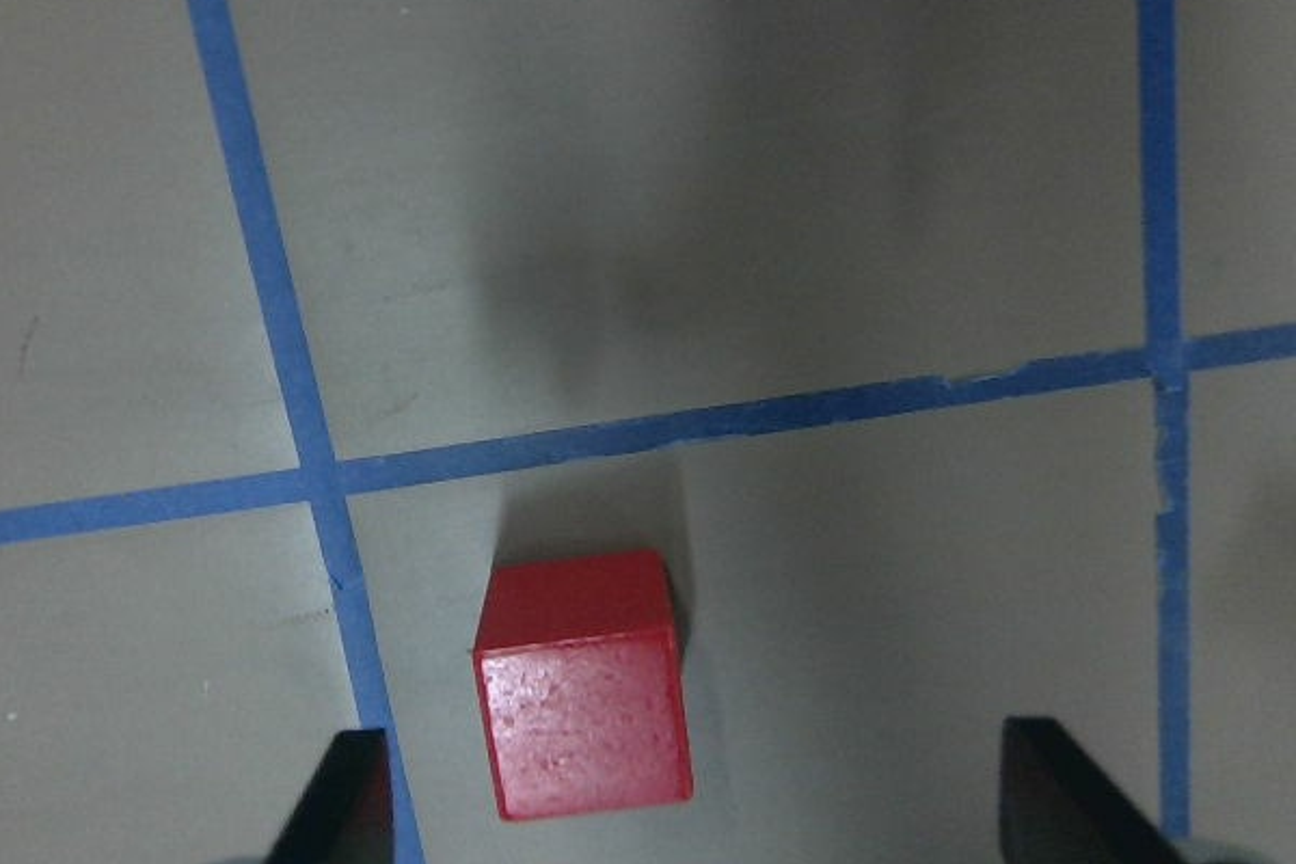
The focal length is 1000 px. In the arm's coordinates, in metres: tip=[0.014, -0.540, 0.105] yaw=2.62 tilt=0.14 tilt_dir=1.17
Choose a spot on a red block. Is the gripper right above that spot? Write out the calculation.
Red block: pixel (577, 668)
Going straight down, the gripper lands at: (650, 503)
Offset right in the picture ≈ -0.019 m
Offset up in the picture ≈ -0.020 m
Picture right, in the arm's axes = (cos(yaw), sin(yaw)) = (cos(2.62), sin(2.62)) = (-0.867, 0.498)
Picture up, in the arm's axes = (-sin(yaw), cos(yaw)) = (-0.498, -0.867)
Move = offset right × picture right + offset up × picture up = -0.019 × (-0.867, 0.498) + (-0.020) × (-0.498, -0.867) = (0.026, 0.008) m
Goal = tip + move = (0.014, -0.540) + (0.026, 0.008) = (0.040, -0.532) m
Length of the move = √(0.026² + 0.008²) = 0.027 m
Lined up (within 0.02 m)? 0.027 ≥ 0.02, so no
